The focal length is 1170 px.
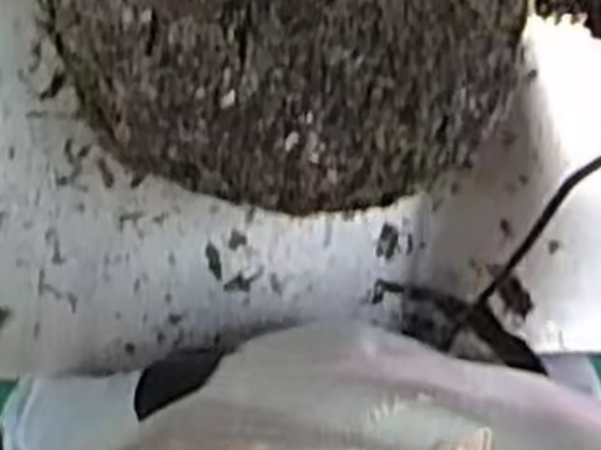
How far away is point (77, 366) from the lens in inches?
27.89

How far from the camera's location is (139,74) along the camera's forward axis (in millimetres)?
477

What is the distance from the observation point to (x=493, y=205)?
0.707m

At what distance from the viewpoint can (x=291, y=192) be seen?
48.2cm

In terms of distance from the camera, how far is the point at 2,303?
0.704 metres

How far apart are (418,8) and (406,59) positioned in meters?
0.021

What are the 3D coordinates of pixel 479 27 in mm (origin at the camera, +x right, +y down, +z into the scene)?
(71, -79, 471)

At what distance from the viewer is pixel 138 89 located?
0.477 m

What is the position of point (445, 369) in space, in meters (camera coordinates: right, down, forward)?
(0.051, 0.051, 0.433)

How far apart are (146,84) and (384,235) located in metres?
0.267

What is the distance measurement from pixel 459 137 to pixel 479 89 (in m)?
0.021

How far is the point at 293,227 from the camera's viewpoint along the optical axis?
0.706 m

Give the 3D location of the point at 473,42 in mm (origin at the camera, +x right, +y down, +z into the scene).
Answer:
(68, -74, 472)

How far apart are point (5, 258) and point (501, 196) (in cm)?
29.9

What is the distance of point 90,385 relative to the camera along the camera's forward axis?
708mm

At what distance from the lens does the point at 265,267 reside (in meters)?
0.708
